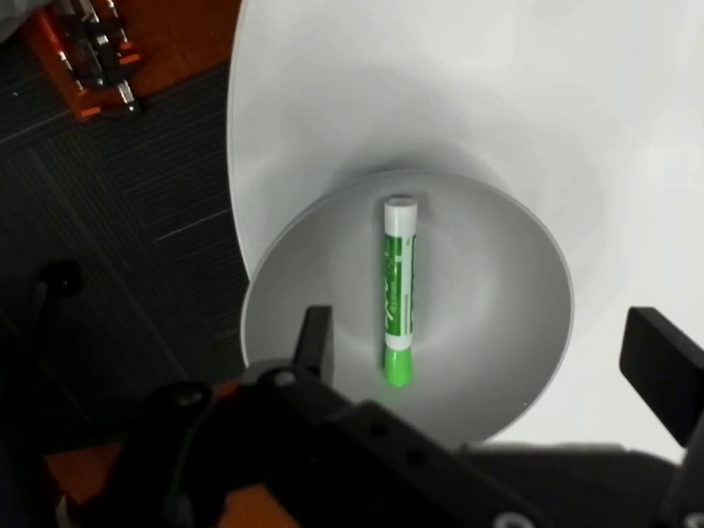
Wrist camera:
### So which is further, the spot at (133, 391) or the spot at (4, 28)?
The spot at (133, 391).

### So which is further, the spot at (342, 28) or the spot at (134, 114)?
The spot at (134, 114).

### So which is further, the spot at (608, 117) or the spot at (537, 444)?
The spot at (537, 444).

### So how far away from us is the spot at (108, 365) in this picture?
119.7 centimeters.

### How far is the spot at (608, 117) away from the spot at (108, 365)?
116.1 centimeters.

